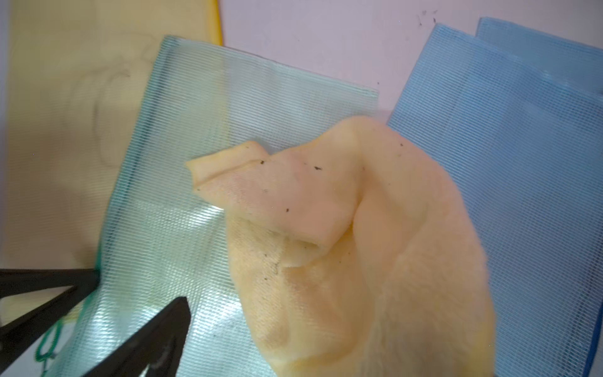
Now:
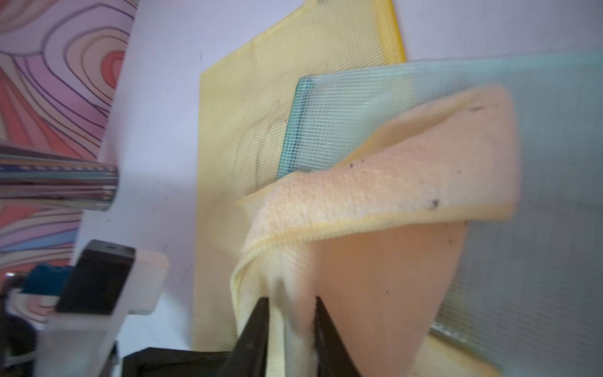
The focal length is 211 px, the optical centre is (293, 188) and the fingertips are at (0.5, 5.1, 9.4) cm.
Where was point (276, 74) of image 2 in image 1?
[119, 29]
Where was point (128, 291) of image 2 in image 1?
out of view
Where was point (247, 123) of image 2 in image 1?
[84, 69]
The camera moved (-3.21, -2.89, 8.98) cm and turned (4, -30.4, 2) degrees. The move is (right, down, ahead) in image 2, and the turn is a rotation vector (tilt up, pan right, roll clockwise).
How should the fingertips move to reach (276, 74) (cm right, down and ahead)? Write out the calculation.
Same point in image 1: (119, 29)
Lens distortion: small
With the camera's turn undone = (119, 29) rotated by (-4, 30.4, -2) degrees = (259, 85)
Disparity in x = 259 − 276 = -17 px
Pixels from centre = 259 − 293 = -34 px
Depth = (focal length × move right − pixels from centre × move ahead) ÷ disparity = (211 × (-3.21) − (-34) × 8.98) ÷ (-17) = (-677.31 − (-305.32)) ÷ (-17) = -371.99 ÷ (-17) = 21.9 cm
Right of the camera ≈ -1.8 cm
Down from the camera ≈ -11.0 cm
Offset = (right, down, depth) − fingertips = (-1.8, -11.0, 21.9) − (0.5, 5.1, 9.4) = (-2.3, -16.1, 12.5) cm
Would closing now pinch that exact spot? no
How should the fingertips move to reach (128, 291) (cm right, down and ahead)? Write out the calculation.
Same point in image 1: out of view, so can't triangulate
Estimated depth ≈ 12.7 cm
Right of the camera ≈ -10.0 cm
Down from the camera ≈ 5.8 cm
Offset = (right, down, depth) − fingertips = (-10.0, 5.8, 12.7) − (0.5, 5.1, 9.4) = (-10.5, 0.7, 3.3) cm
Would closing now pinch that exact spot? no
